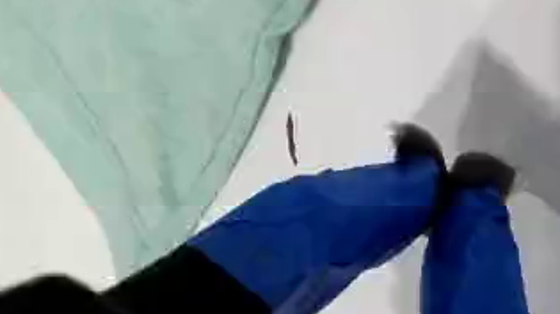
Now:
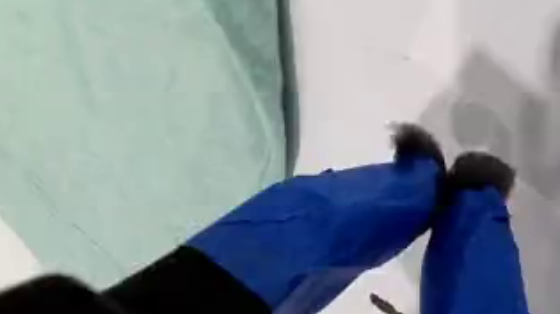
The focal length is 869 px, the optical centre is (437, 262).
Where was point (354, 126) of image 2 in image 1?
[445, 31]
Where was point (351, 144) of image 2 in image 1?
[435, 49]
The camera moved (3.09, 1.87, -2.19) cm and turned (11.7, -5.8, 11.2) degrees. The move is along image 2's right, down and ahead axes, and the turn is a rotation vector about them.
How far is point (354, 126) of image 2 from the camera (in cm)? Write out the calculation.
Match in image 1: (445, 31)
Lens distortion: small
Corrected for the turn = (445, 31) rotated by (-11.7, 5.8, -11.2) degrees = (505, 206)
Parallax in x = 505 − 354 = 151 px
Pixels from centre = 505 − 437 = 68 px
Depth = (focal length × move right − pixels from centre × move ahead) ÷ parallax = (869 × 3.09 − 68 × (-2.19)) ÷ 151 = (2685.21 − (-148.92)) ÷ 151 = 2834.13 ÷ 151 = 18.8 cm
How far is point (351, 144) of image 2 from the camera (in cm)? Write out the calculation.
Match in image 1: (435, 49)
Lens distortion: small
Corrected for the turn = (435, 49) rotated by (-11.7, 5.8, -11.2) degrees = (498, 225)
Parallax in x = 498 − 351 = 147 px
Pixels from centre = 498 − 437 = 61 px
Depth = (focal length × move right − pixels from centre × move ahead) ÷ parallax = (869 × 3.09 − 61 × (-2.19)) ÷ 147 = (2685.21 − (-133.59)) ÷ 147 = 2818.8 ÷ 147 = 19.2 cm
